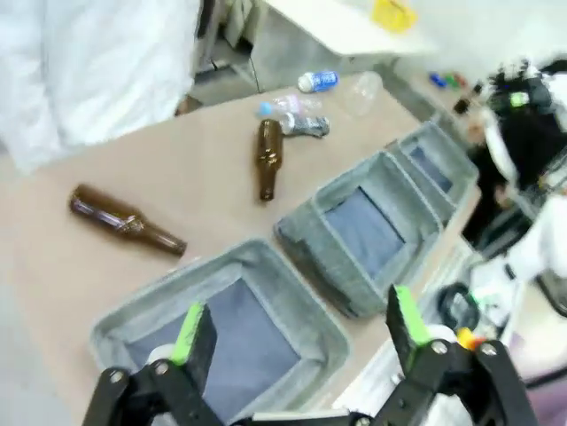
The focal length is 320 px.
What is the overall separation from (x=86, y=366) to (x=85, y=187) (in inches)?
10.03

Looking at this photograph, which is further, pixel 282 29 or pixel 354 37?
pixel 282 29

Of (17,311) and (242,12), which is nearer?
(17,311)

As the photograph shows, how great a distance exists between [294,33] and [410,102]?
1.027 meters

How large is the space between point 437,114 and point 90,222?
6.023 ft

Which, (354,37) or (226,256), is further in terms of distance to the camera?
(354,37)

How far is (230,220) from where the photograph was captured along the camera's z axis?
1.778ft

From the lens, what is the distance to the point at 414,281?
0.509 metres

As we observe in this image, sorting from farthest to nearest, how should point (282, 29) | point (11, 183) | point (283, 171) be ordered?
point (282, 29)
point (283, 171)
point (11, 183)

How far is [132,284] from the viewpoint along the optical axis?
0.418 metres

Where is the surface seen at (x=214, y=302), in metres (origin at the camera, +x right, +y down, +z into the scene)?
(-0.100, 0.122, 0.450)

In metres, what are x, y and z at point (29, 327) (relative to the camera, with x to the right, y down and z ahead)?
(-0.346, 0.149, 0.319)

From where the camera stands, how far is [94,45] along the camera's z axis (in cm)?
40.8

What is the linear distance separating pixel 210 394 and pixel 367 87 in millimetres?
1006

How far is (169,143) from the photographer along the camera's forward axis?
0.580m

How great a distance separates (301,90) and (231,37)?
214.9 centimetres

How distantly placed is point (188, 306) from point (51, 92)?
421 millimetres

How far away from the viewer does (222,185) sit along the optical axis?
0.573 m

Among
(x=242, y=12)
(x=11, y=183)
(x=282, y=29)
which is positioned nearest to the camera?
(x=11, y=183)

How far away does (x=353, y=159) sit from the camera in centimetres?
76.4

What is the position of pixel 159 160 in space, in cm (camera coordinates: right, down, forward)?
(-22.8, -10.5, 55.0)

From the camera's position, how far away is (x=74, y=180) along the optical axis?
460mm

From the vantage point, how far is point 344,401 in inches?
22.24
